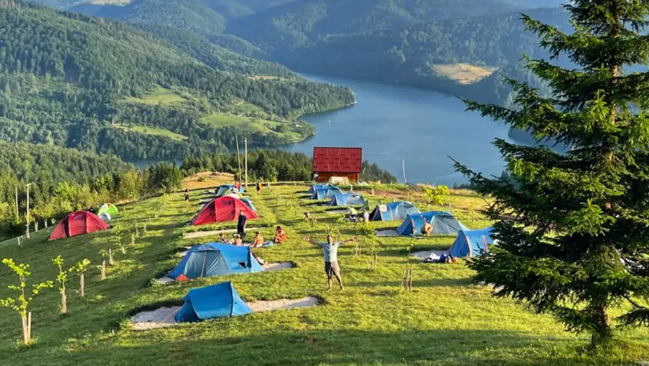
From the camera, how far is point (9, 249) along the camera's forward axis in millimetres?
34836

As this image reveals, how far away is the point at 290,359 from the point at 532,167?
579cm

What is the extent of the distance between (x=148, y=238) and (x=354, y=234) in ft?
37.4

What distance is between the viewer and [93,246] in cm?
2814

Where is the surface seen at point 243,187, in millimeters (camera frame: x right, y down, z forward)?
(-7830, 461, 50531)

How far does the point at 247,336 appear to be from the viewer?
12.2 meters

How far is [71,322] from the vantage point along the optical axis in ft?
50.1

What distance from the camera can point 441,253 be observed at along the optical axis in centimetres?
2262

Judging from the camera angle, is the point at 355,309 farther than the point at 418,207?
No

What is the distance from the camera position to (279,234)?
24.9m

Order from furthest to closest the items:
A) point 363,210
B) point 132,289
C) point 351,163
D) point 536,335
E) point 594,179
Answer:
1. point 351,163
2. point 363,210
3. point 132,289
4. point 536,335
5. point 594,179

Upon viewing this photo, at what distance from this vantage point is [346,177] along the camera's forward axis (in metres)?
60.7

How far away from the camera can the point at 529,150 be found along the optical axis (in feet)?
30.2

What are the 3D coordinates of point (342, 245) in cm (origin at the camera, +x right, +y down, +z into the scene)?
(81, 285, 2377)

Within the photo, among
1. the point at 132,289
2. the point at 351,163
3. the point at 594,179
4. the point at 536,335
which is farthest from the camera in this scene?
the point at 351,163

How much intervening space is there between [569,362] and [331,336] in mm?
4981

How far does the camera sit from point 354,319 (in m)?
13.2

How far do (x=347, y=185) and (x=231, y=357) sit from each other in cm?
4085

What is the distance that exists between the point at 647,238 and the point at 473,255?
42.3 feet

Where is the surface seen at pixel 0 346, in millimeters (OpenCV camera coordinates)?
(-8821, 4456, 14073)

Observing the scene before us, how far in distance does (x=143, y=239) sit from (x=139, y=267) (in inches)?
278

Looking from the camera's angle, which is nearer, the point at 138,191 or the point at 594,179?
the point at 594,179

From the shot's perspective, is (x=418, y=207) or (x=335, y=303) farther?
(x=418, y=207)
